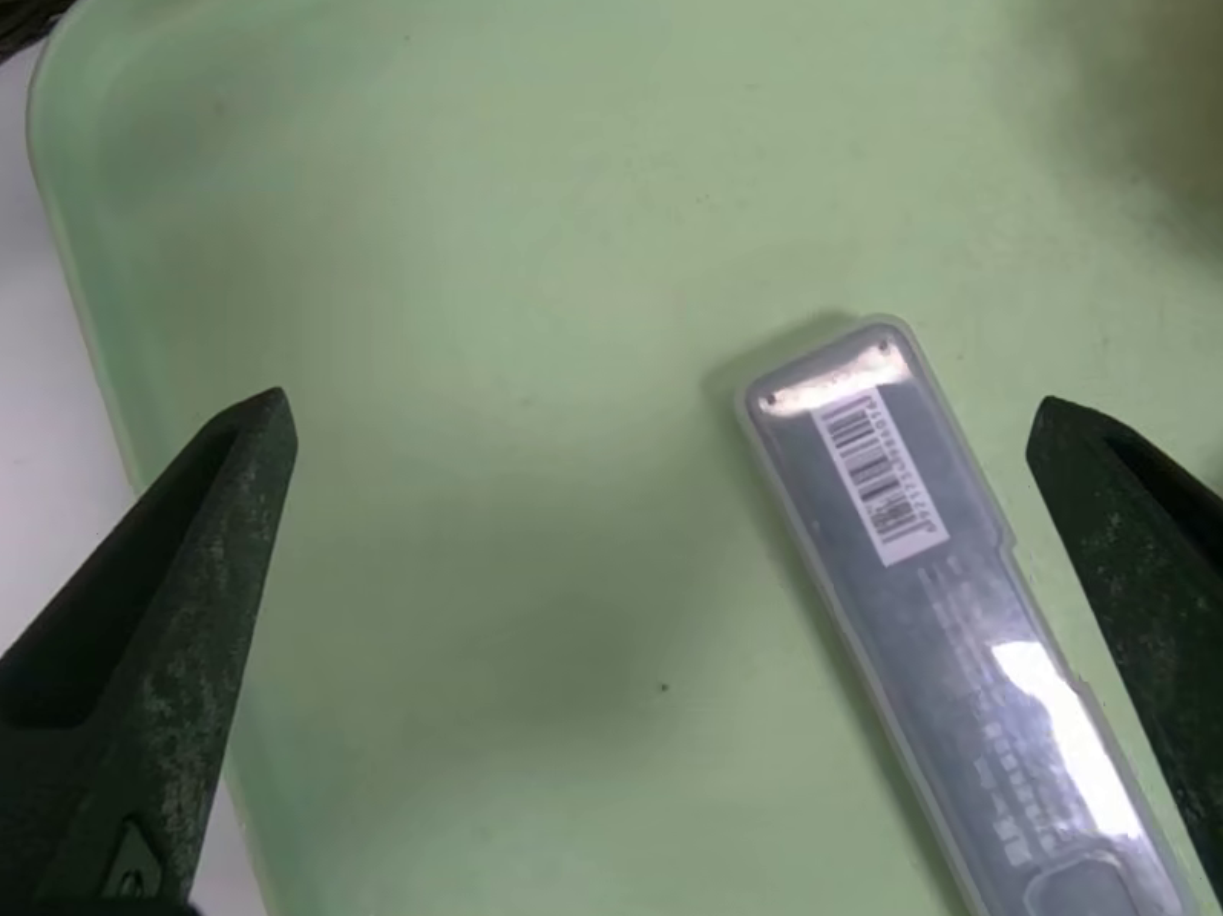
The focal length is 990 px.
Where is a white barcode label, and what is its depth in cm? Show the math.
Pixel: (857, 428)
Endpoints: (843, 402), (918, 553)
Size in pixels = sqrt((918 - 843)**2 + (553 - 402)**2) = 169 px
True size ~ 3.1 cm
Depth = focal length * true size / size in pixels = 990 * 3.1 / 169 = 18.2 cm
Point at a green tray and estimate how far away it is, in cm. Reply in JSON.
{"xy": [489, 155], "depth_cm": 21.1}
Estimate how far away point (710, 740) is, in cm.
19.9
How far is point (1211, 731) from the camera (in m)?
0.087
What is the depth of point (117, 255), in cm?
21.9
